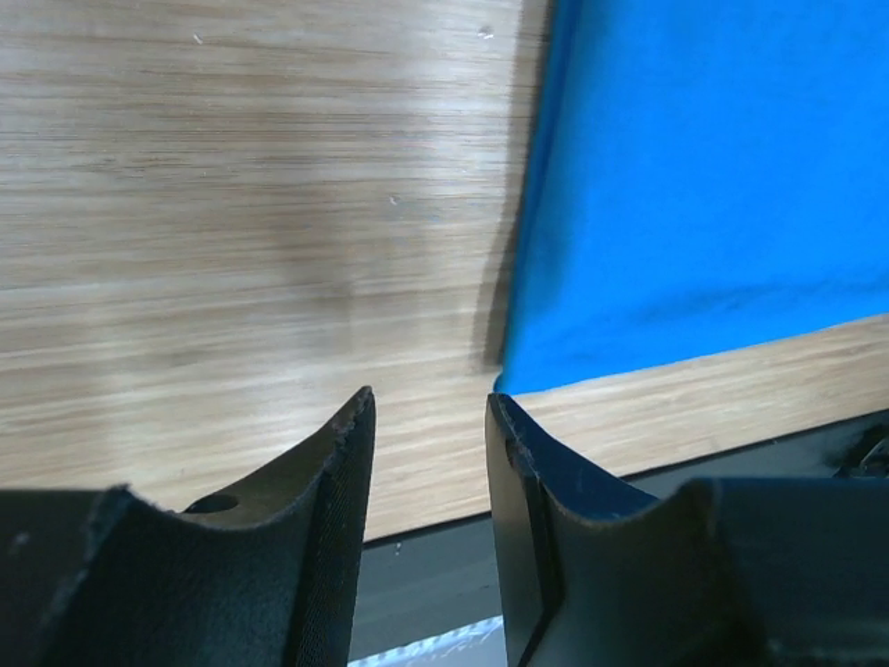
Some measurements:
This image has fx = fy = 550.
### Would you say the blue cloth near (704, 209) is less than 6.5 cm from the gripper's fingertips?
no

